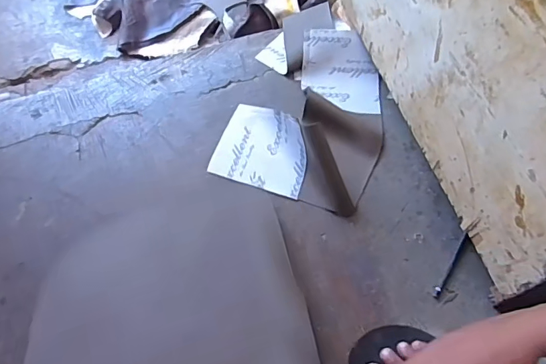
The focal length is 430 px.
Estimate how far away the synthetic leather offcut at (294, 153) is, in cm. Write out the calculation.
Edge pixels: (229, 120), (376, 167)
Actual span ≈ 25.0 cm
Apparent span = sqrt((376 - 229)^2 + (167 - 120)^2) = 154 px
Distance = focal length * actual span / apparent span = 430 * 25.0 / 154 = 69.8 cm
